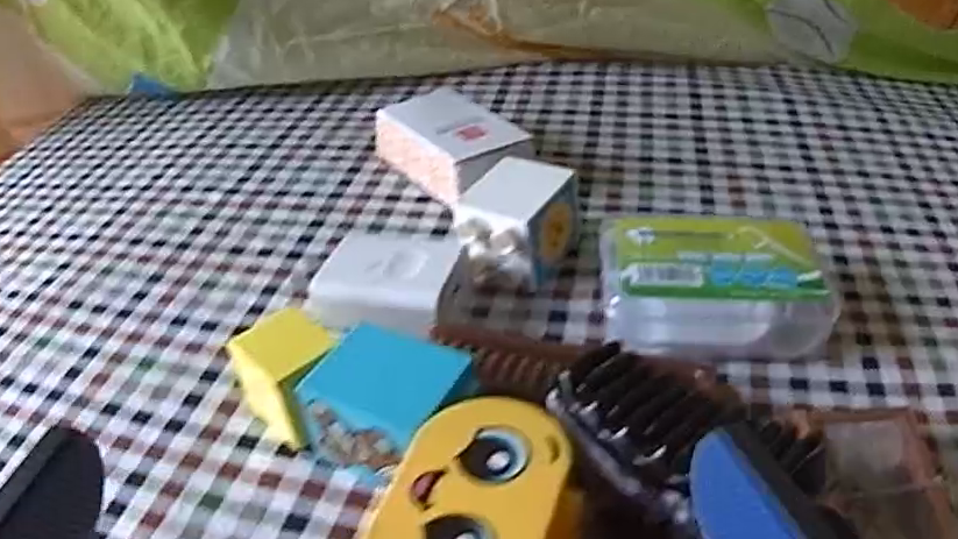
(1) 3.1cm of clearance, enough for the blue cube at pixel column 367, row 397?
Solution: No
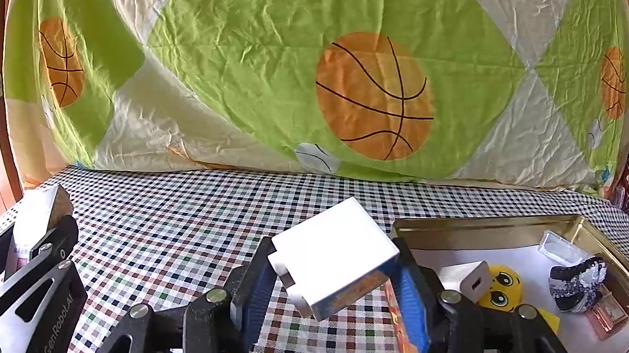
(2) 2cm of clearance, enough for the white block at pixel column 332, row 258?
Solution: No
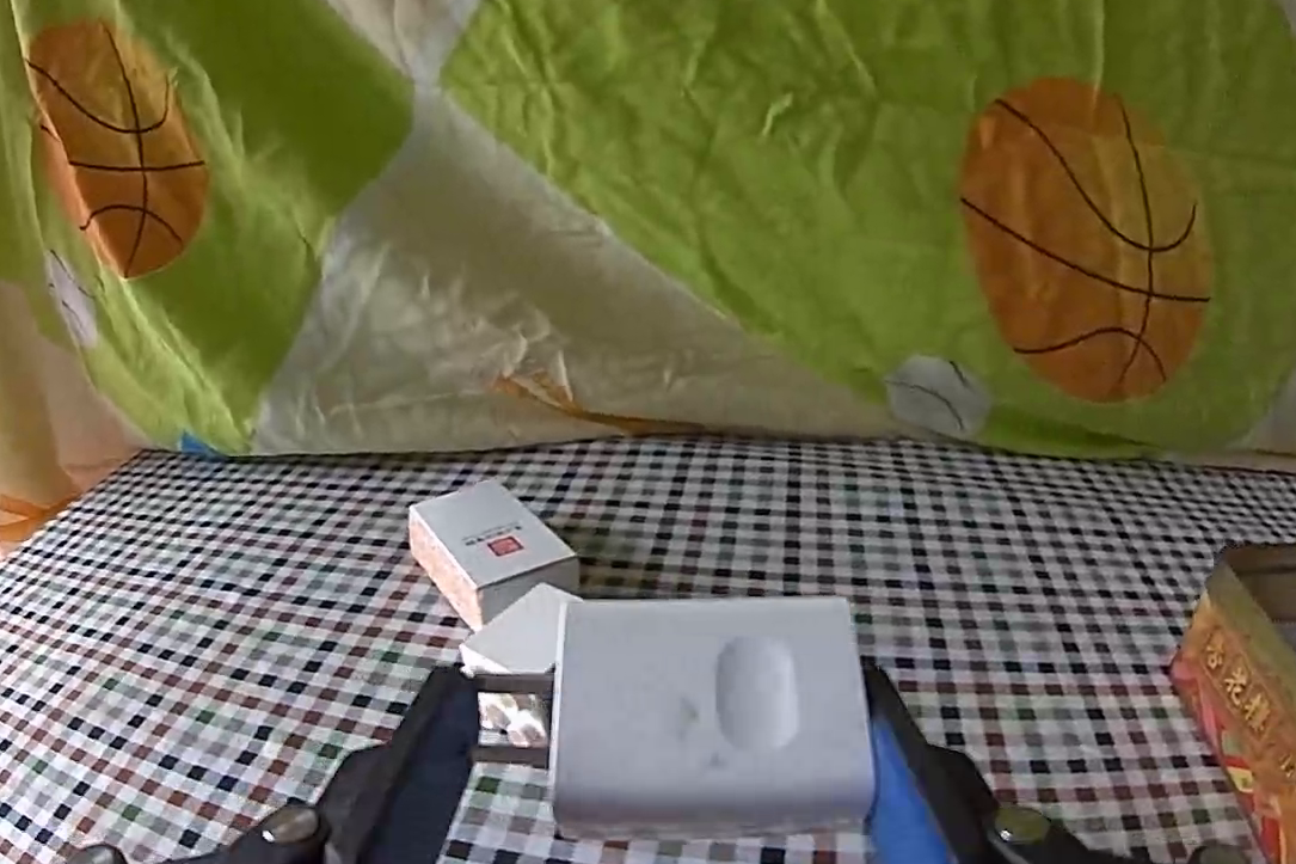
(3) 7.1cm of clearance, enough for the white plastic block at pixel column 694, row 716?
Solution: Yes
